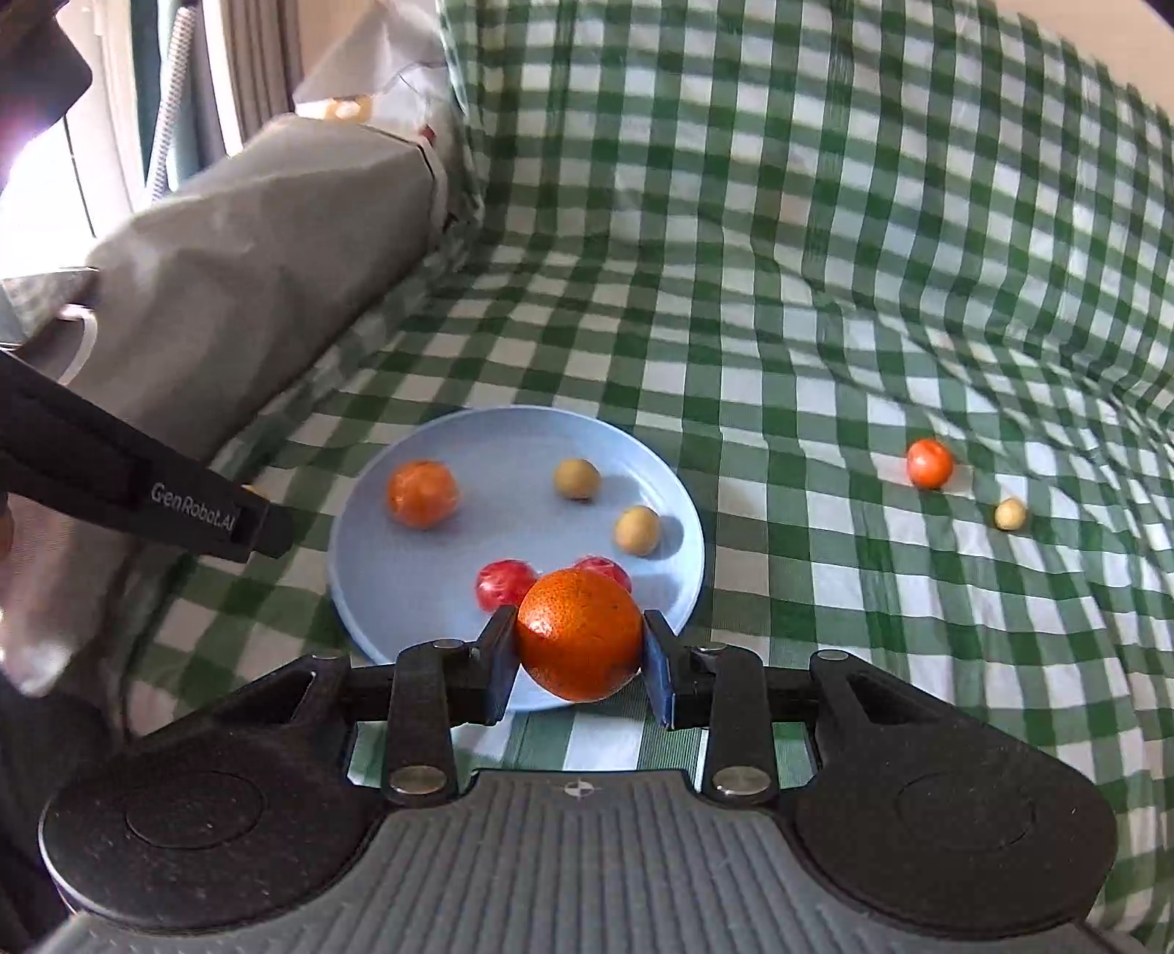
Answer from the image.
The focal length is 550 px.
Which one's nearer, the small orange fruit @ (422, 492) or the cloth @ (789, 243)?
small orange fruit
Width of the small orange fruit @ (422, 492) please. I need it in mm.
40
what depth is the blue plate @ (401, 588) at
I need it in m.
0.276
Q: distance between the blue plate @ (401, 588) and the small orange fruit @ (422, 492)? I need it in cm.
5.3
